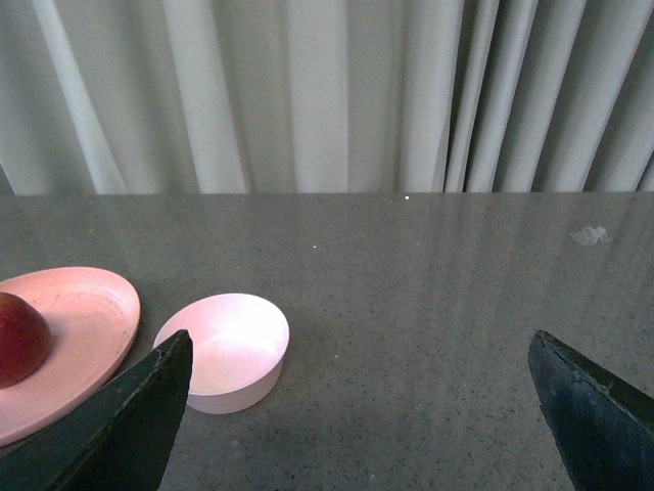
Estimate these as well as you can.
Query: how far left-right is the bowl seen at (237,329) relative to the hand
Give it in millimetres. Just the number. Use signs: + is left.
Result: +102
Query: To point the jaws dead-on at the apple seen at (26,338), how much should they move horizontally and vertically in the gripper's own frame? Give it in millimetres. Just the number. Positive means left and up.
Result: [+284, -184]
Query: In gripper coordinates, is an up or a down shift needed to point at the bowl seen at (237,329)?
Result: down
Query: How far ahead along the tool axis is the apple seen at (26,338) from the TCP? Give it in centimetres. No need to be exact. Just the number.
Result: 20
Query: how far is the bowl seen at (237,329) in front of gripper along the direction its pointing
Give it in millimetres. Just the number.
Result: 247
